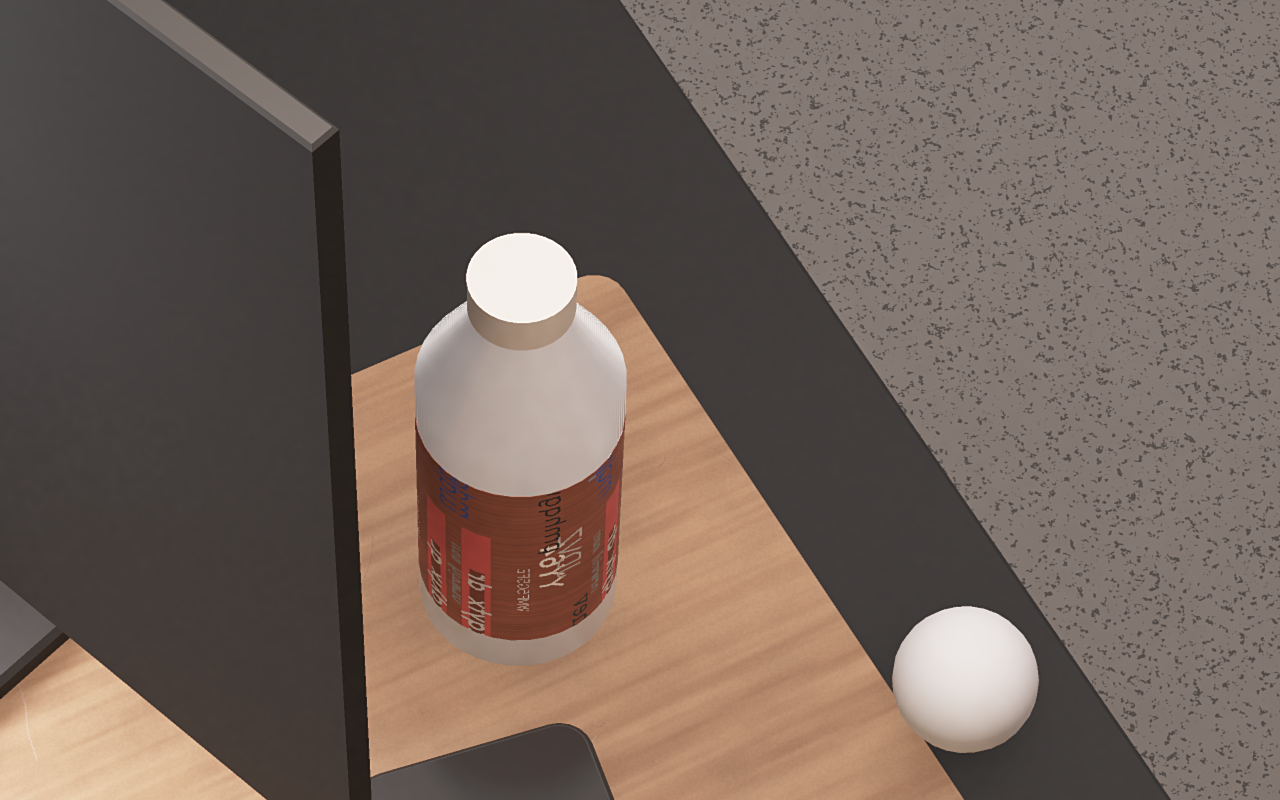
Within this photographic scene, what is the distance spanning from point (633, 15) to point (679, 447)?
120.2 cm

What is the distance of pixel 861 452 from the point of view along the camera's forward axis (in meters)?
1.254

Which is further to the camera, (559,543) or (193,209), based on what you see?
(559,543)

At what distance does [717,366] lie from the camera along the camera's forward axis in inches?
50.01

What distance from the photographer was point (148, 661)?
3.552 ft

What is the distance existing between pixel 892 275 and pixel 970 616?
1.162 meters

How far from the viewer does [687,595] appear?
48.09 inches

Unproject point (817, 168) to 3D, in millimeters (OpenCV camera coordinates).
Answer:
(104, -136, 2368)

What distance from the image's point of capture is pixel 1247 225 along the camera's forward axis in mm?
2355

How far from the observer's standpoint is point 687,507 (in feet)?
4.066

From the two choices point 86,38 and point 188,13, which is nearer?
point 86,38

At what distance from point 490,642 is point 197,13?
26.9cm

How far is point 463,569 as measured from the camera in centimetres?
116.9

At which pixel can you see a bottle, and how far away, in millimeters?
[519, 459], 1115 millimeters

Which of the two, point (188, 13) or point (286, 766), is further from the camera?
point (188, 13)

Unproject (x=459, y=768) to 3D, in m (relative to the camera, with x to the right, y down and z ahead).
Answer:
(-0.053, 0.107, 1.176)

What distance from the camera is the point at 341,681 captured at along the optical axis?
994 millimetres

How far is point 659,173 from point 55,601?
0.971 feet
